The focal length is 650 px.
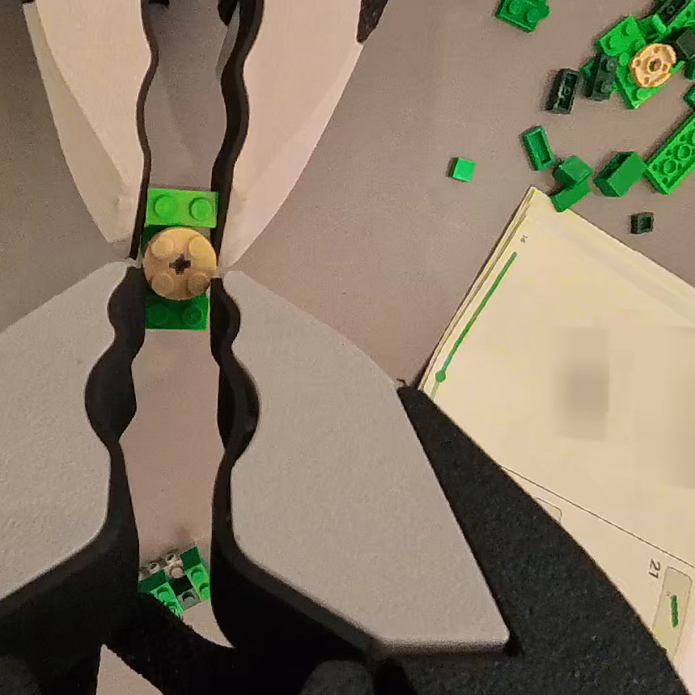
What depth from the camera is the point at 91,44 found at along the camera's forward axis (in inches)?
4.68

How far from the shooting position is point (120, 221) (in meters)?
0.134

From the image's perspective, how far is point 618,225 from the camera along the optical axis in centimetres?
31.4

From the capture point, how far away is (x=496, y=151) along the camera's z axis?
28.3cm

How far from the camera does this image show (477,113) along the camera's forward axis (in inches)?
10.86

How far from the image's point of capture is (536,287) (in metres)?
0.304

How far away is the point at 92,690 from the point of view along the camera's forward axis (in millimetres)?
269
